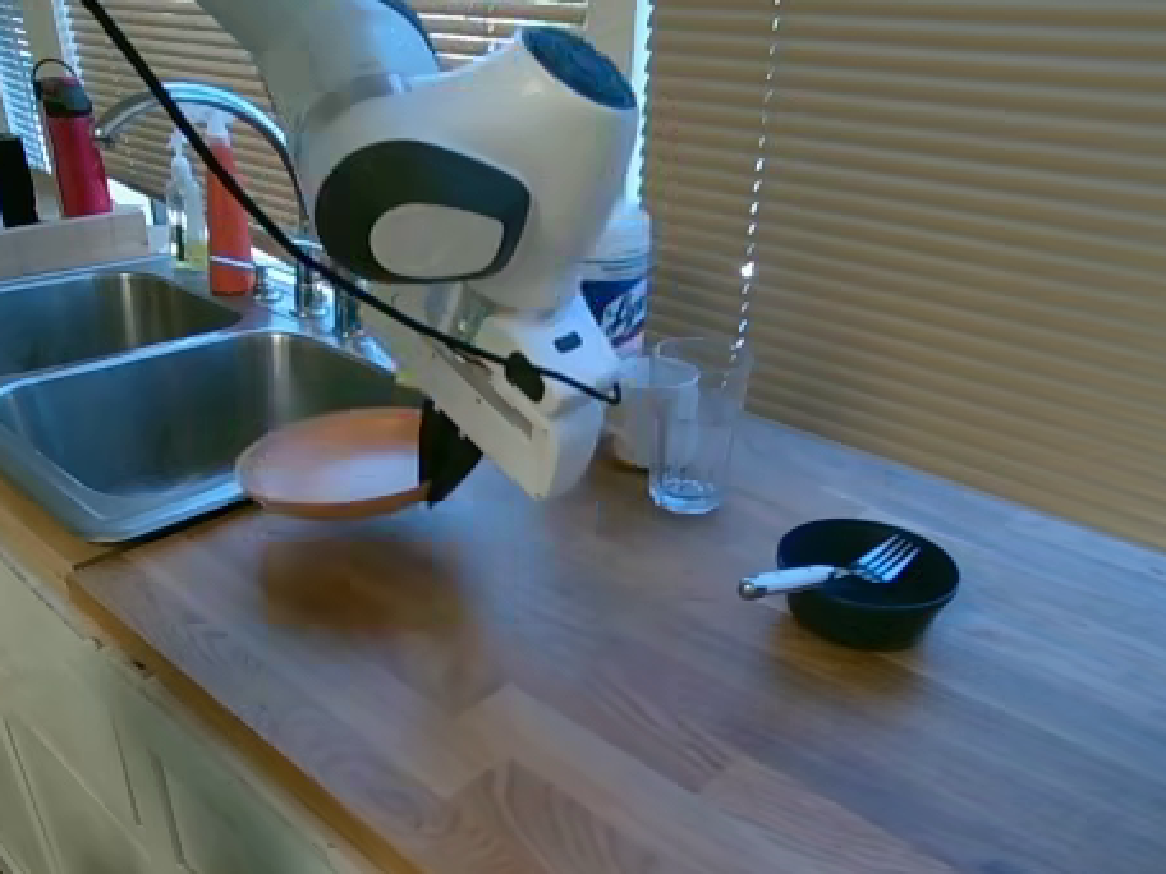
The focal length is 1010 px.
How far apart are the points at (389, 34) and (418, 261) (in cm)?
12.5
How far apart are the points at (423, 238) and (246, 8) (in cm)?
14.8
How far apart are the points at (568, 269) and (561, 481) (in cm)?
12.8
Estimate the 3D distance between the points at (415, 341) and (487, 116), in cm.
20.4
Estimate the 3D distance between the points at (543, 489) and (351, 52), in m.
0.265
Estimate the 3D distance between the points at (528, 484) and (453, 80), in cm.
24.3
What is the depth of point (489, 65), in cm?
49.0
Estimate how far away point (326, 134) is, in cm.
48.7
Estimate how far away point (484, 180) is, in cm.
48.8
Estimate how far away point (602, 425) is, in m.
0.622
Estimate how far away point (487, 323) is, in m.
0.579
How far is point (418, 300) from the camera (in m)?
0.649
